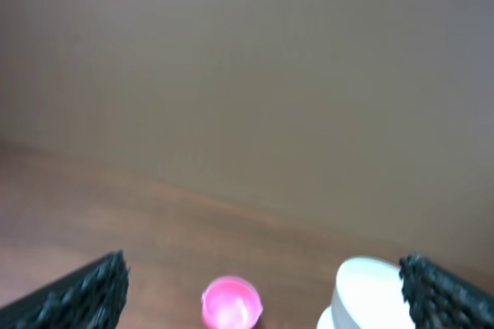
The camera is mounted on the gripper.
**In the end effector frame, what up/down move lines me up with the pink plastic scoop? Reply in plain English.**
I'd say 10.4 inches down.

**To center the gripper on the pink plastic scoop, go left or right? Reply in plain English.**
Left for the pink plastic scoop.

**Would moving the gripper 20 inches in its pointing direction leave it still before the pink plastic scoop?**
no

